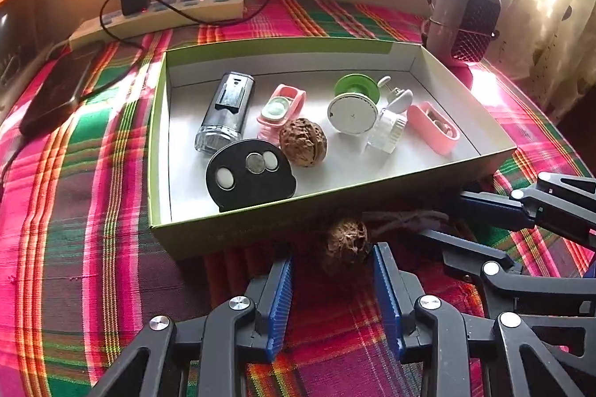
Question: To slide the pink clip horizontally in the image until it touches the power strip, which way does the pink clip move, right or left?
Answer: left

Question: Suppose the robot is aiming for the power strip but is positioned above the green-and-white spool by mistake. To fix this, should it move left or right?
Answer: left

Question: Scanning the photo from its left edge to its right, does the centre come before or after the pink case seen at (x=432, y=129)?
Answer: before

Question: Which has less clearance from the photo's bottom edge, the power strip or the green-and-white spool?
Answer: the green-and-white spool

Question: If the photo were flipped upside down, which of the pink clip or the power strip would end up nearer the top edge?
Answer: the pink clip

